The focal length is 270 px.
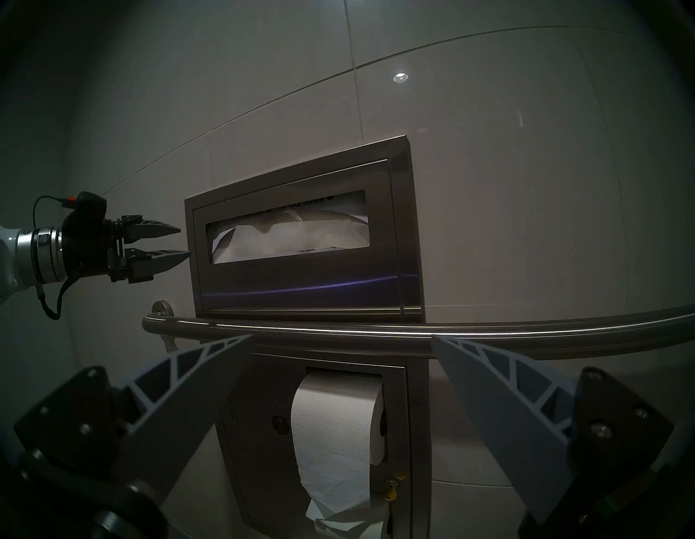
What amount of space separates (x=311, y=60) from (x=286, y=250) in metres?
0.30

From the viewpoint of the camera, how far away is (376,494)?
35.1 centimetres

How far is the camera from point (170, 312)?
55.3 cm

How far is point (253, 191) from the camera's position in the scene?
0.43m

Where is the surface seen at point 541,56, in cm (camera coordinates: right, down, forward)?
(24.0, -25.4, 24.7)

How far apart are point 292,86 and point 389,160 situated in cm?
21.3

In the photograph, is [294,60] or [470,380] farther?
[294,60]

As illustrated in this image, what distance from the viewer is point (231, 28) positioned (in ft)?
1.45

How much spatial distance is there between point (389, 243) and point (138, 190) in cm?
64.4

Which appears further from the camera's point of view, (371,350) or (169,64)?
(169,64)

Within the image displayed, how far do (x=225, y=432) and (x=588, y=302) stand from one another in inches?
25.60

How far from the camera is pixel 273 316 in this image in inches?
17.06

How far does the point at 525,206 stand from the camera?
27.8cm

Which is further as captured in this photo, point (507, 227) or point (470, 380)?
point (507, 227)

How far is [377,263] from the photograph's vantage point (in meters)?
0.35

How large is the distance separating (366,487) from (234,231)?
1.455ft

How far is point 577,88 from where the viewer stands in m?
0.23

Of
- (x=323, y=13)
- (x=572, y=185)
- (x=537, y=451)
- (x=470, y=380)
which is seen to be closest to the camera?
(x=537, y=451)

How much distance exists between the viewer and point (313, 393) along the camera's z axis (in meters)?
0.36

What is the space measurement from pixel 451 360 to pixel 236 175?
1.534 ft

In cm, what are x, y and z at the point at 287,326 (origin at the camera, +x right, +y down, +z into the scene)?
(-7.5, 7.9, 35.1)

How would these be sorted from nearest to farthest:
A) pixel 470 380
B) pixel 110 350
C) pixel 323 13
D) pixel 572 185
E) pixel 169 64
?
pixel 470 380
pixel 572 185
pixel 323 13
pixel 169 64
pixel 110 350

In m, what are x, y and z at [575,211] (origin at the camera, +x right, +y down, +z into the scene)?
(0.258, -0.062, 0.255)
